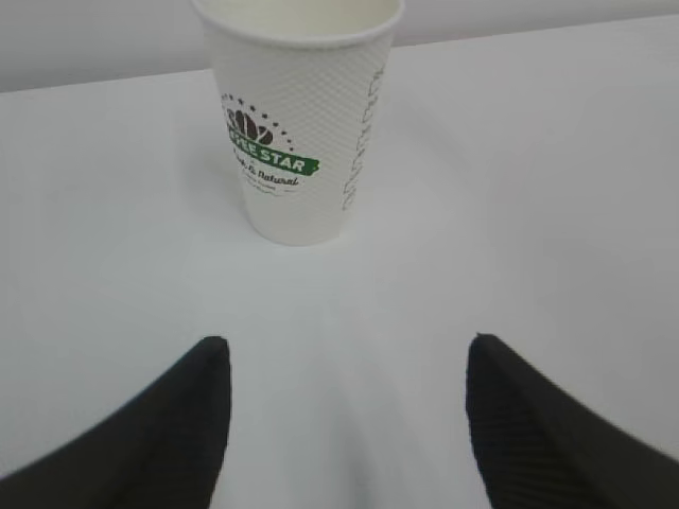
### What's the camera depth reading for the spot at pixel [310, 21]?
257 mm

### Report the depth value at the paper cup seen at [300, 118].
209 mm

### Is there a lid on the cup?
No

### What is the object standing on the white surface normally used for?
Holding a drink

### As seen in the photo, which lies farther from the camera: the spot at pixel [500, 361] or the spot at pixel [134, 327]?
The spot at pixel [134, 327]

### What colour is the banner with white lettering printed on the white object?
Green

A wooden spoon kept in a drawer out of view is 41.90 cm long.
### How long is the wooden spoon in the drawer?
The wooden spoon is 41.90 cm long.

